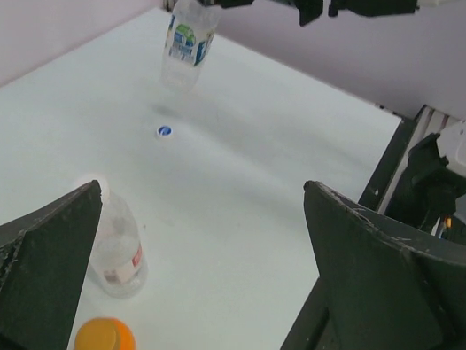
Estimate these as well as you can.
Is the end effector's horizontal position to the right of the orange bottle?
yes

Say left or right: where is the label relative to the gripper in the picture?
left

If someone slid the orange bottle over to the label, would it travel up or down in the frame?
up

